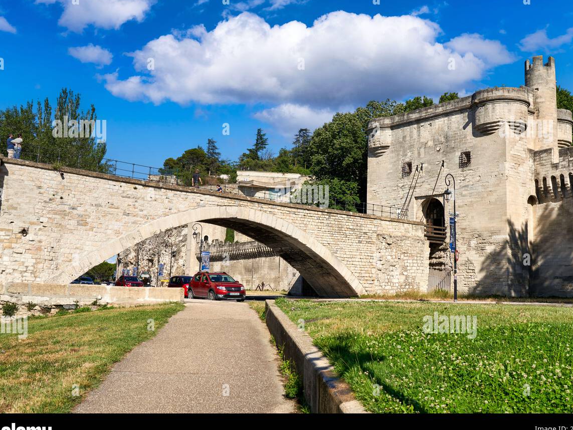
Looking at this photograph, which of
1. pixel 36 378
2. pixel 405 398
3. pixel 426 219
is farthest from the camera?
pixel 426 219

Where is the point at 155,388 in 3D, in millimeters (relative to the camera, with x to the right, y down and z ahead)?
(-1569, 2076, 6178)

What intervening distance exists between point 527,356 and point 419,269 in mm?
25443

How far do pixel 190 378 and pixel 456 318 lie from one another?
5471 mm

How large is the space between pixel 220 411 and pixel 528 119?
29492mm

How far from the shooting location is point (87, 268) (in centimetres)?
2002

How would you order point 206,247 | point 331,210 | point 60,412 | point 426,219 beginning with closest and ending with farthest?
point 60,412
point 331,210
point 426,219
point 206,247

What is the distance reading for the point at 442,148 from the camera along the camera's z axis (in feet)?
102

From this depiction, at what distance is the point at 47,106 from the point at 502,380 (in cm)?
5179

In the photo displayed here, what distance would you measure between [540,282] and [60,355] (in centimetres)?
2680

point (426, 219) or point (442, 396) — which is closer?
point (442, 396)

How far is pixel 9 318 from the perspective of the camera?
1704cm

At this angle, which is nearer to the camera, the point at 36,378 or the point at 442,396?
the point at 442,396

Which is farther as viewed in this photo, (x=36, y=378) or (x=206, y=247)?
(x=206, y=247)

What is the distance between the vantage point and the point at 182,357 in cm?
830

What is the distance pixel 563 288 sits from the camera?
27.0 m

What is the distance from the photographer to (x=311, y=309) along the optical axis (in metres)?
13.3

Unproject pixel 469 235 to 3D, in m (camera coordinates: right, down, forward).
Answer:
(10.54, 1.18, 29.06)

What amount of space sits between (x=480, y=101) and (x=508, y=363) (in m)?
26.5

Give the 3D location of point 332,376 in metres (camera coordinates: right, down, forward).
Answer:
(0.45, 1.58, 4.99)

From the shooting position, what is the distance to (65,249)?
19.7m

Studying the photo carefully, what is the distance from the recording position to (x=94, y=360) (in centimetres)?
772

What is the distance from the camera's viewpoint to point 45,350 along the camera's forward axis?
904 centimetres
